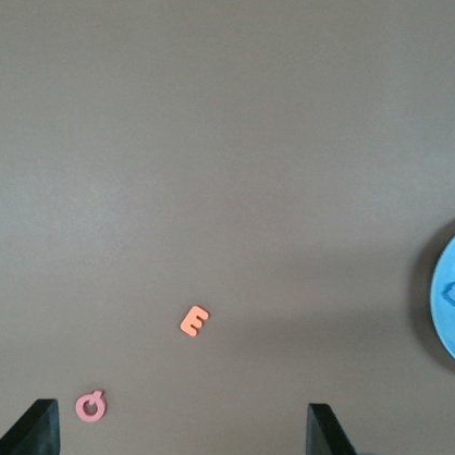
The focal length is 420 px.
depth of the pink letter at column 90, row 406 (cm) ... 49
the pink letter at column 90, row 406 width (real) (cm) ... 3
